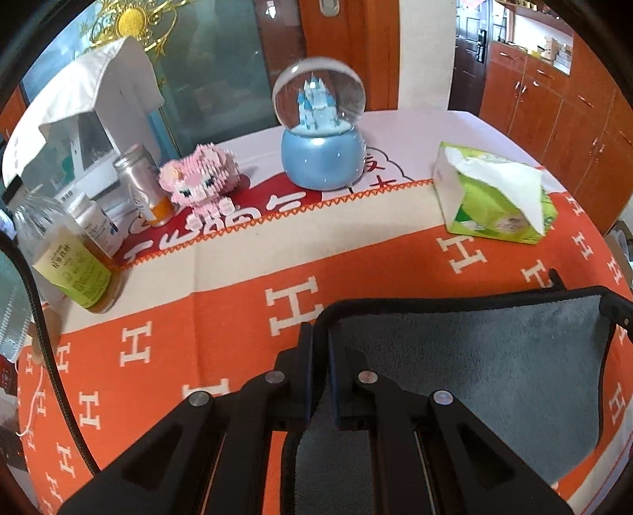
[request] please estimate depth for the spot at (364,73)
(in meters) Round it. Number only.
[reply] 0.36
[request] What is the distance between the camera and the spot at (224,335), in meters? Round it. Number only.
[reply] 0.19
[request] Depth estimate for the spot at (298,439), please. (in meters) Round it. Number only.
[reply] 0.13
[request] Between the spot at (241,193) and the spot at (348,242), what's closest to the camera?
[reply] spot at (348,242)
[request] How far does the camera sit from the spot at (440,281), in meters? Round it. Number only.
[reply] 0.20
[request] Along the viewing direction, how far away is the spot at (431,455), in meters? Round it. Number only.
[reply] 0.05
